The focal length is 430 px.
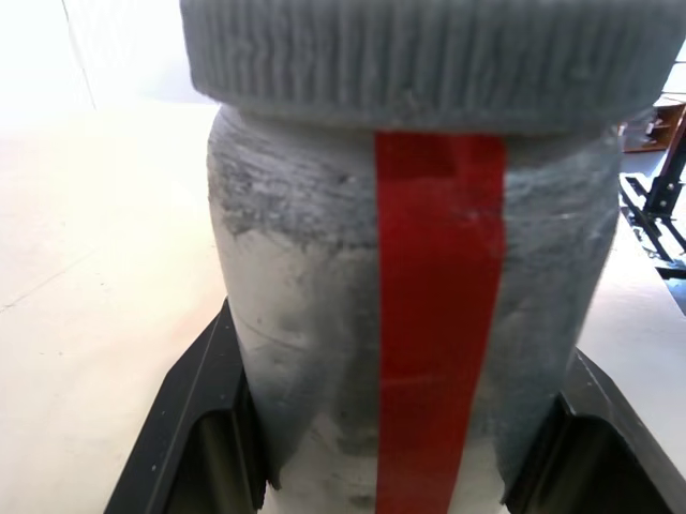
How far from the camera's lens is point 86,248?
30.2 cm

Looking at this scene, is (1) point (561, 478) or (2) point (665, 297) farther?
(2) point (665, 297)

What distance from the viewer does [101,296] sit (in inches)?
10.01

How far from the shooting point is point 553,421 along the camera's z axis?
0.061 metres

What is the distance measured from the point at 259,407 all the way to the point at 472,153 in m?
0.045

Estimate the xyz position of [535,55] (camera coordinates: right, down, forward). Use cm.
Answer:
(2.0, -2.1, 4.4)

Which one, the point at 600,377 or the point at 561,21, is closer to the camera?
the point at 561,21

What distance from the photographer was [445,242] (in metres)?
0.052

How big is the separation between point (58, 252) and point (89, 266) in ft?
0.120

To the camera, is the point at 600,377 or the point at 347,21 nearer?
the point at 347,21

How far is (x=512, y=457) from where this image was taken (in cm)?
6.2

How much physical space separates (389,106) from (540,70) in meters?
0.016

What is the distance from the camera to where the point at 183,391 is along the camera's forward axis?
0.199 feet

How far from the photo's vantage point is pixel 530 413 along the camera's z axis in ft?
0.193

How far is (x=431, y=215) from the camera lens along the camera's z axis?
0.169ft

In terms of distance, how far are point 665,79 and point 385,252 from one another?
39mm

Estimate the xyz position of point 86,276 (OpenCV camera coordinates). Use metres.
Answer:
(-0.165, 0.012, 0.272)

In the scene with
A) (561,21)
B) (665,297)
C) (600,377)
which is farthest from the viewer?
(665,297)

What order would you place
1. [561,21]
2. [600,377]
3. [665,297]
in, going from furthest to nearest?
[665,297] > [600,377] > [561,21]

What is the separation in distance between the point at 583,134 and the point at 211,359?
60mm

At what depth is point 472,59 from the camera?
0.044m

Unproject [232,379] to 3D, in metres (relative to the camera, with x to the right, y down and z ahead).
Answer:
(-0.016, 0.018, 0.062)

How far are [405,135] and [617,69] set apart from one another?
24mm
